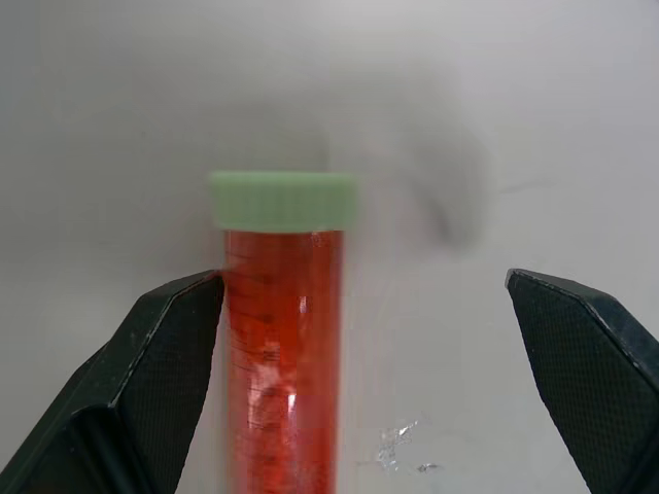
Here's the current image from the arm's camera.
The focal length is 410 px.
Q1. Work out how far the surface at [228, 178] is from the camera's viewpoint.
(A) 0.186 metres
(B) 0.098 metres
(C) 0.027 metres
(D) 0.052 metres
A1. B

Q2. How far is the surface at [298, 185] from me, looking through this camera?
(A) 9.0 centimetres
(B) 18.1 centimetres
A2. A

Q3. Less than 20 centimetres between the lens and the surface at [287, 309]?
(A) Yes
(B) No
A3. A

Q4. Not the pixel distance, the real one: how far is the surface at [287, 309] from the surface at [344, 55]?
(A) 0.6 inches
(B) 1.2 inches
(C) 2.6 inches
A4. C

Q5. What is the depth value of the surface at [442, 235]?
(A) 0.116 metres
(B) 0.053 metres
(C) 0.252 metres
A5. A

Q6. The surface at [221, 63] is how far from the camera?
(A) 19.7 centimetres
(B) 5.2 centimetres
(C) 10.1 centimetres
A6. C

